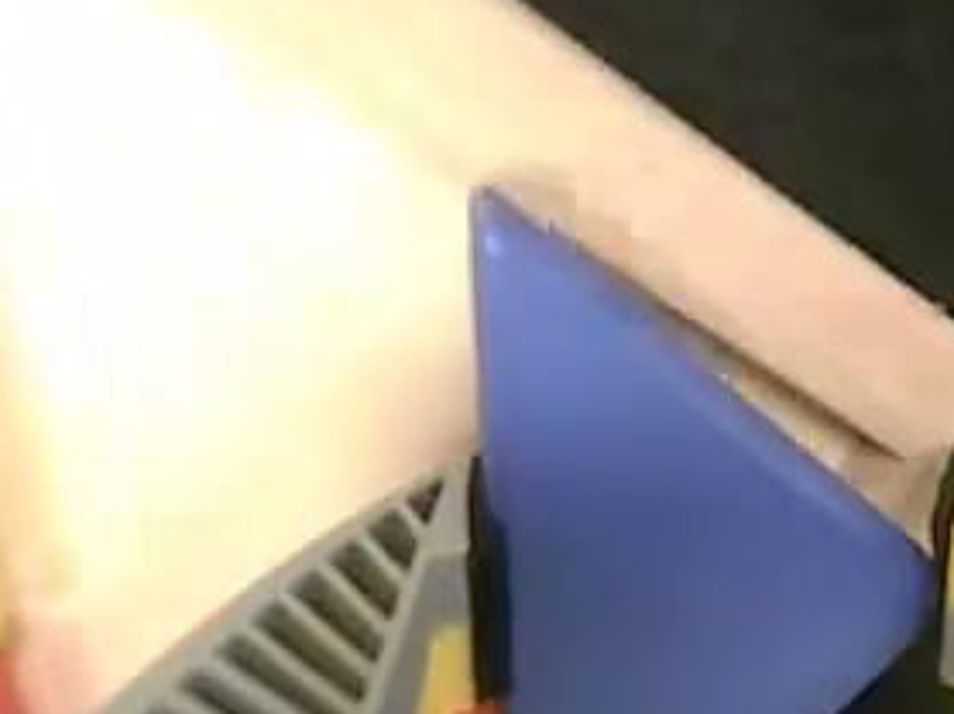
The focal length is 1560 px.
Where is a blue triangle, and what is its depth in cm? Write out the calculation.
Location: (712, 592)
Opposite edges: (511, 590), (928, 563)
Span in the image = sqrt((928 - 511)^2 + (590 - 563)^2) = 418 px
Physical span: about 3.1 cm
Depth = focal length * physical span / span in the image = 1560 * 3.1 / 418 = 11.6 cm
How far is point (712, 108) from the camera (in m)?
0.12
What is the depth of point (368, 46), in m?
0.11
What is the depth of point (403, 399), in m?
0.12
